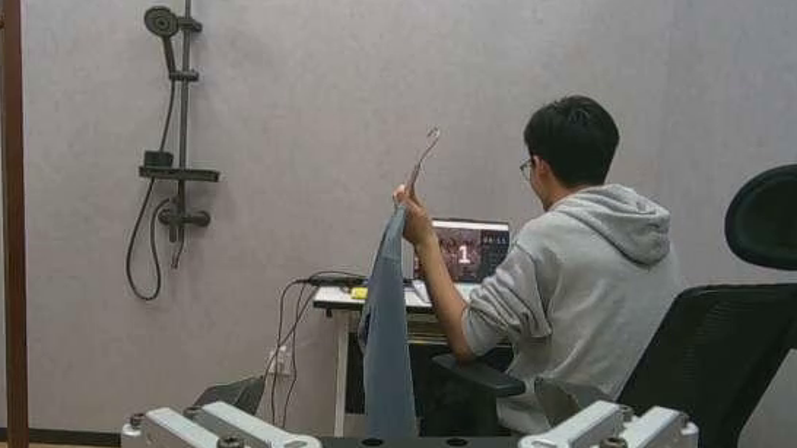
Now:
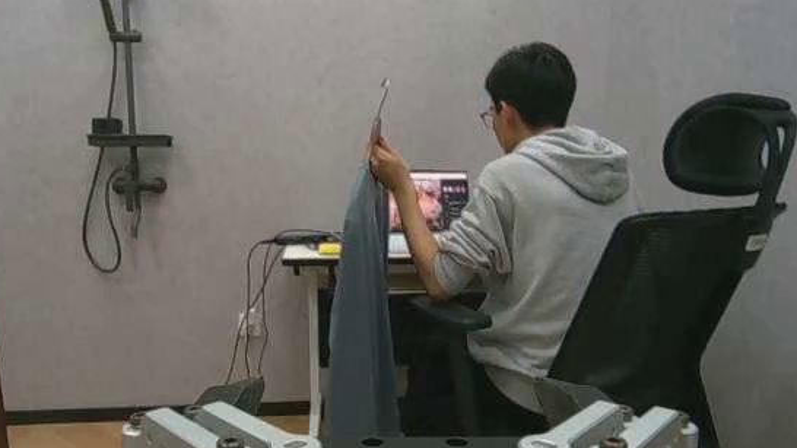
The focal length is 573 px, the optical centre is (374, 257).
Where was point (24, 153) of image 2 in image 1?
[79, 181]
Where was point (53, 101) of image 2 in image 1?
[111, 133]
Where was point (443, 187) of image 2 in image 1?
[483, 238]
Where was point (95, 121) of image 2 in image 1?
[148, 154]
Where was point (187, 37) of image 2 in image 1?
[242, 78]
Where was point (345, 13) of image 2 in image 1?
[395, 62]
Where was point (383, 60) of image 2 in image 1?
[430, 108]
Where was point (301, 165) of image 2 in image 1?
[342, 207]
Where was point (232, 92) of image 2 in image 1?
[280, 133]
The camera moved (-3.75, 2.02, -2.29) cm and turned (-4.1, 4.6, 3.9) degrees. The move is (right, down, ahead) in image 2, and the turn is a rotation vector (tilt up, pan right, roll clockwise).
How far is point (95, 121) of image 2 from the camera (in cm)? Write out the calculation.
In image 1: (148, 154)
Lens distortion: small
With the camera's turn undone = (148, 154) rotated by (4.1, -4.6, -3.9) degrees = (81, 125)
Disparity in x = 81 - 95 = -14 px
Pixels from centre = 81 - 374 = -293 px
Depth = (focal length * move right - pixels from centre * move ahead) / disparity = (573 * (-3.75) - (-293) * (-2.29)) / (-14) = (-2148.75 - 670.97) / (-14) = -2819.72 / (-14) = 201.4 cm
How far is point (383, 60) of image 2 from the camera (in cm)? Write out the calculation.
In image 1: (430, 108)
Lens distortion: small
With the camera's turn undone = (430, 108) rotated by (4.1, -4.6, -3.9) degrees = (373, 62)
Disparity in x = 373 - 383 = -10 px
Pixels from centre = 373 - 374 = -1 px
Depth = (focal length * move right - pixels from centre * move ahead) / disparity = (573 * (-3.75) - (-1) * (-2.29)) / (-10) = (-2148.75 - 2.29) / (-10) = -2151.04 / (-10) = 215.1 cm
